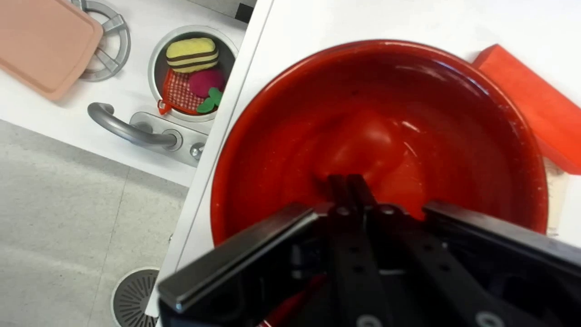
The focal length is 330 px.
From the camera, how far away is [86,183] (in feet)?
3.46

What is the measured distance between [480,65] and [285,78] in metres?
0.12

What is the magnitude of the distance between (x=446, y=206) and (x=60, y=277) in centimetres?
129.0

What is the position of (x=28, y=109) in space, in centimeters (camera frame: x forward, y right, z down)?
(58.0, -45.5, -9.3)

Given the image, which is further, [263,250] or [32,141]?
[32,141]

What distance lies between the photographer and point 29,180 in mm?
1050

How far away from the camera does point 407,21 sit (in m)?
0.21

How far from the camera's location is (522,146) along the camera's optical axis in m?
0.16

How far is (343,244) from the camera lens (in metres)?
0.10

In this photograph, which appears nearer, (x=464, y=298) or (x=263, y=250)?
(x=464, y=298)

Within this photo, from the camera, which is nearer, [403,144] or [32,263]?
[403,144]

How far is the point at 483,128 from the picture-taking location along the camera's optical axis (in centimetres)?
17.0

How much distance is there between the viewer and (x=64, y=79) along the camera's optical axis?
0.55 metres

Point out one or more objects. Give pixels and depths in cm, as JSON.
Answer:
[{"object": "faucet", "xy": [132, 132], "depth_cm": 44.1}]

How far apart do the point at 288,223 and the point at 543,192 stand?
0.12 metres

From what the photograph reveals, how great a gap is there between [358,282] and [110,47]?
0.63m

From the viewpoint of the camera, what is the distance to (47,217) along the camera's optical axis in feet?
3.48

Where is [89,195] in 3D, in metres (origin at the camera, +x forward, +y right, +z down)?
(1.057, -0.636, 0.101)
